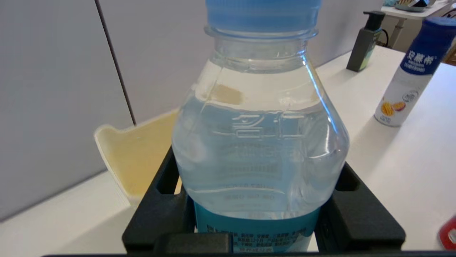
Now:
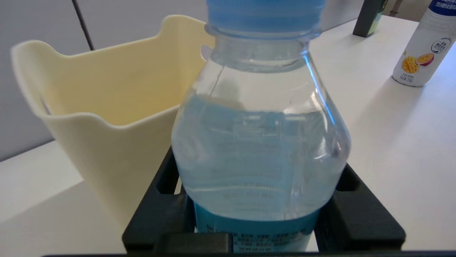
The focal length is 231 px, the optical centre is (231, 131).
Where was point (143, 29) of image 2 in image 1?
[169, 88]
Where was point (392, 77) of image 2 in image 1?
[374, 116]
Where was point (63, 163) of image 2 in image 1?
[110, 193]
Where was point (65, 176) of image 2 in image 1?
[112, 204]
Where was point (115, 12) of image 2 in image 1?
[150, 81]
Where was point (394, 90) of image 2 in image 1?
[376, 127]
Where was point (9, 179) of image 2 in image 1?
[74, 205]
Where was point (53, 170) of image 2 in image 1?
[104, 199]
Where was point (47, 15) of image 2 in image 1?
[106, 91]
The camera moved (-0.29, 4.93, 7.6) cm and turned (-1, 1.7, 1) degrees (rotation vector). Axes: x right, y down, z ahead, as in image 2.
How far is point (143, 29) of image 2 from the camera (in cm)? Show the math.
Match in image 1: (169, 88)
Lens distortion: small
Without the rotation = (169, 88) rotated by (1, -1.7, -1) degrees = (161, 85)
Shift in y = 85 - 29 = 56 px
Pixels from centre = 85 - 131 = -46 px
Depth = (focal length × move down - pixels from centre × move ahead) / shift = (231 × 4.93 - (-46) × 7.6) / 56 = (1138.83 - (-349.6)) / 56 = 1488.43 / 56 = 26.6 cm
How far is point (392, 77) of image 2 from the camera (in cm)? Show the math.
Match in image 1: (374, 116)
Lens distortion: small
Without the rotation = (374, 116) rotated by (1, -1.7, -1) degrees = (365, 110)
Shift in y = 110 - 77 = 33 px
Pixels from centre = 110 - 131 = -21 px
Depth = (focal length × move down - pixels from centre × move ahead) / shift = (231 × 4.93 - (-21) × 7.6) / 33 = (1138.83 - (-159.6)) / 33 = 1298.43 / 33 = 39.3 cm
